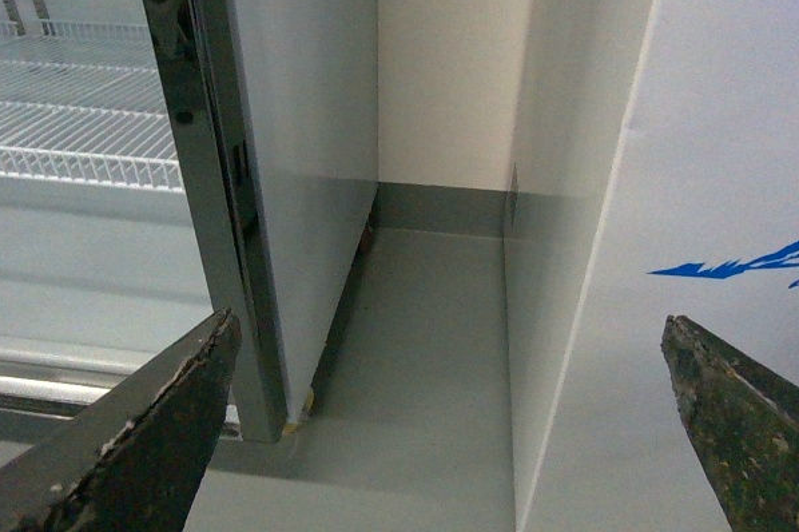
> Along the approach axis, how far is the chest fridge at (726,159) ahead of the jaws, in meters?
About 0.181 m.
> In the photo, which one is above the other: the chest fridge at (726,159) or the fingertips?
The chest fridge at (726,159).
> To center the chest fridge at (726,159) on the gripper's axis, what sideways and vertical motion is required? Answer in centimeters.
16.3 cm to the right and 4.4 cm down.
